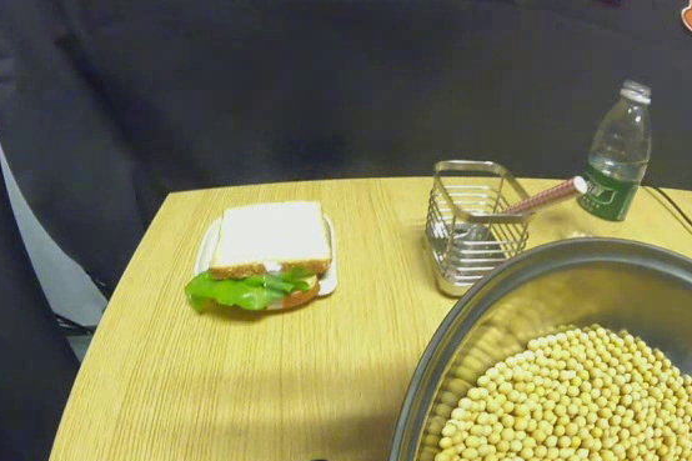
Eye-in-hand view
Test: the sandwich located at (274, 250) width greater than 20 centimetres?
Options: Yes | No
No
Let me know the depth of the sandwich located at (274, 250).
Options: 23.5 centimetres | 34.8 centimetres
34.8 centimetres
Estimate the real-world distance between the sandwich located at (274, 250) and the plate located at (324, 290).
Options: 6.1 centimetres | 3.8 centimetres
6.1 centimetres
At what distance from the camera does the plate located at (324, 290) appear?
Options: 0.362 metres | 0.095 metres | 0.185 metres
0.362 metres
